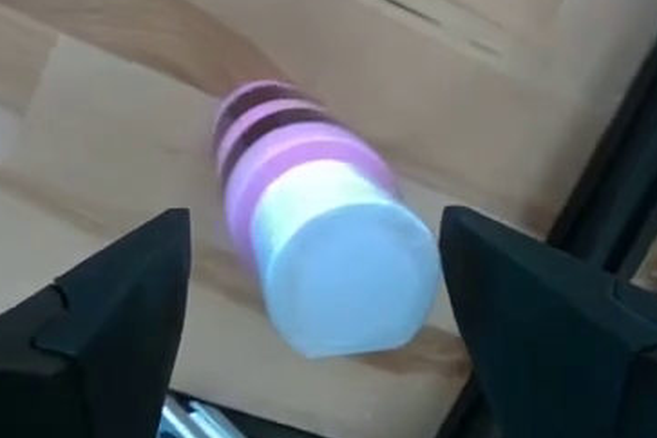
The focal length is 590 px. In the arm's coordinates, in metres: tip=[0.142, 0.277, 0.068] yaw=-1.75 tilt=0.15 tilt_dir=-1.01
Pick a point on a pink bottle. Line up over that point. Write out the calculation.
Pink bottle: pixel (335, 247)
Where the gripper would land: (330, 237)
Gap right in the image ≈ -0.005 m
Gap up in the image ≈ 0.008 m
Image right, in the arm's axes = (cos(yaw), sin(yaw)) = (cos(-1.75), sin(-1.75)) = (-0.178, -0.984)
Image up, in the arm's axes = (-sin(yaw), cos(yaw)) = (0.984, -0.178)
Move = gap right × image right + gap up × image up = -0.005 × (-0.178, -0.984) + 0.008 × (0.984, -0.178) = (0.009, 0.003) m
New position = tip + move = (0.142, 0.277) + (0.009, 0.003) = (0.151, 0.280) m
Distance to move = √(0.009² + 0.003²) = 0.009 m
Already lined up (within 0.02 m)? 0.009 < 0.02, so yes
